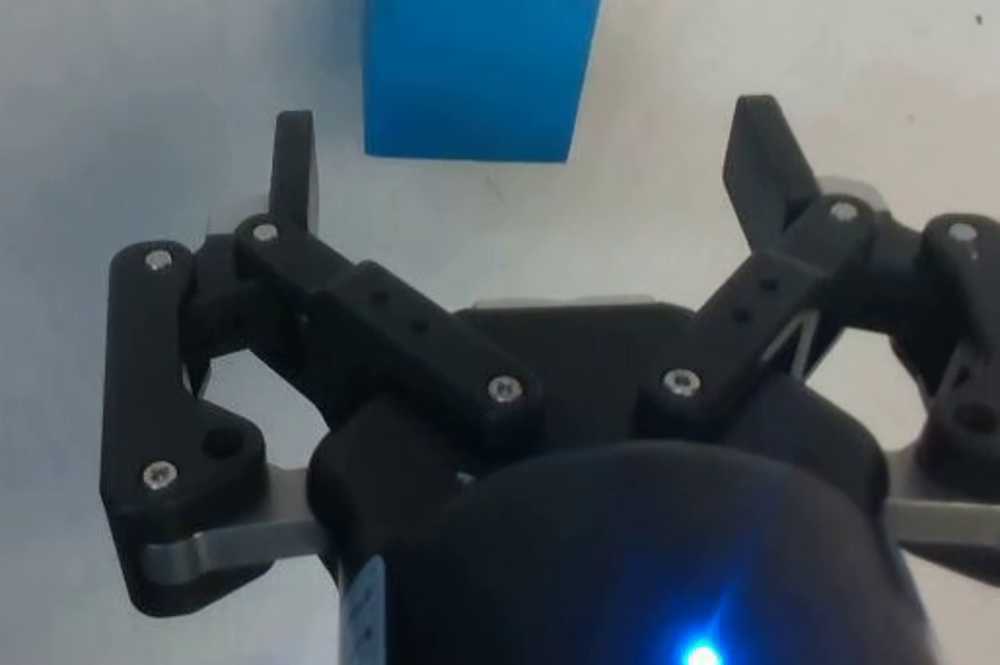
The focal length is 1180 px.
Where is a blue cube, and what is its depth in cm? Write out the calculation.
Location: (477, 20)
Opposite edges: (364, 19), (595, 26)
Size in pixels = √((595 - 364)² + (26 - 19)²) = 231 px
Real size ≈ 5.2 cm
Distance = focal length × real size / size in pixels = 1180 × 5.2 / 231 = 26.6 cm
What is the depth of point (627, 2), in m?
0.32
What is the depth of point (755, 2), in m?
0.32
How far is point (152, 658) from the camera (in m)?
0.52
